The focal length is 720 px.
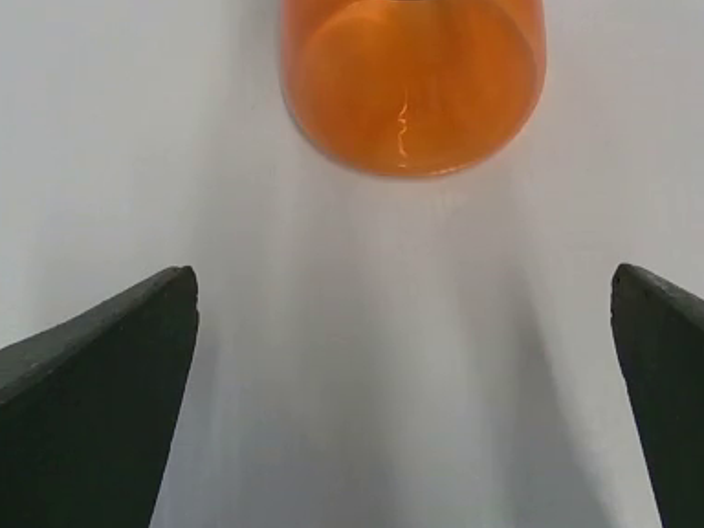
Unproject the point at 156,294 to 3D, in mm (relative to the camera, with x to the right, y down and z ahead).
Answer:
(-34, 5, 131)

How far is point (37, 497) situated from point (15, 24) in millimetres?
236

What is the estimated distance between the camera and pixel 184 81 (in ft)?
0.837

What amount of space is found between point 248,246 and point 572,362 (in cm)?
10.3

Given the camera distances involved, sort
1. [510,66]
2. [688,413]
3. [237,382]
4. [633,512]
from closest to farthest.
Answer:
1. [688,413]
2. [633,512]
3. [237,382]
4. [510,66]

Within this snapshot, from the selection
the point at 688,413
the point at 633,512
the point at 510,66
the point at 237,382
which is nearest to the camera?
the point at 688,413

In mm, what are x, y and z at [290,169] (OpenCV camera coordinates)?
(-20, -31, 235)

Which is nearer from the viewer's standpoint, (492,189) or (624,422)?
(624,422)

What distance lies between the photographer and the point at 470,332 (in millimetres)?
207

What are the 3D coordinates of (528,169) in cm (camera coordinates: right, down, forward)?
(5.7, -3.0, 22.6)

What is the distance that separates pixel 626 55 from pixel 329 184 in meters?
0.114

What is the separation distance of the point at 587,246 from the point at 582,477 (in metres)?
0.067

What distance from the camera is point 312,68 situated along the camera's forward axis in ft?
0.777

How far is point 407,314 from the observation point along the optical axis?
0.692 feet

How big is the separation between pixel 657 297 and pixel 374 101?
0.128 meters

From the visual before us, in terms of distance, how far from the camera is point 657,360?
12.1cm

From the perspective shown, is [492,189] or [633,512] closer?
[633,512]

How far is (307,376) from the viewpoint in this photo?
0.207 m

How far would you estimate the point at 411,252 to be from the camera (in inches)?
8.62

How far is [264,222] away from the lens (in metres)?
0.228

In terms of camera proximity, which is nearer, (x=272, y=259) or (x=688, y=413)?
(x=688, y=413)

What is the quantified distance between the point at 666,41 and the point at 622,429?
0.138 metres

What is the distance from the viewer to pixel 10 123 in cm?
25.6
